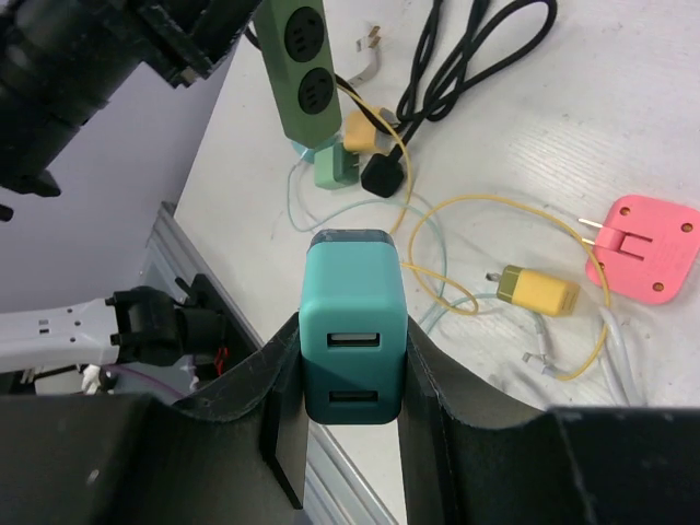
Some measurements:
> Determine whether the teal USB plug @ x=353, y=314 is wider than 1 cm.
yes
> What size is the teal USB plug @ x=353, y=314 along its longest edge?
approx. 5.4 cm
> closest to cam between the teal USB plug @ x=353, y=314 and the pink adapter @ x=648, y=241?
the teal USB plug
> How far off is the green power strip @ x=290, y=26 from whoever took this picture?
approx. 27.6 cm
